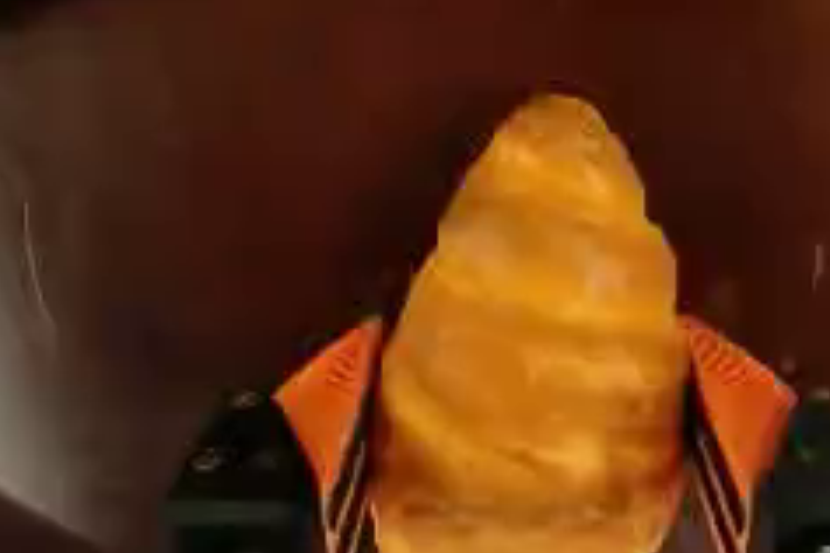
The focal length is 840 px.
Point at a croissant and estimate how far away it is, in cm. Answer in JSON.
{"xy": [530, 390], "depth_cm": 15.2}
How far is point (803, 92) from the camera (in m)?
0.177
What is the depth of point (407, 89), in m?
0.180
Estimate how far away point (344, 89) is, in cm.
18.1
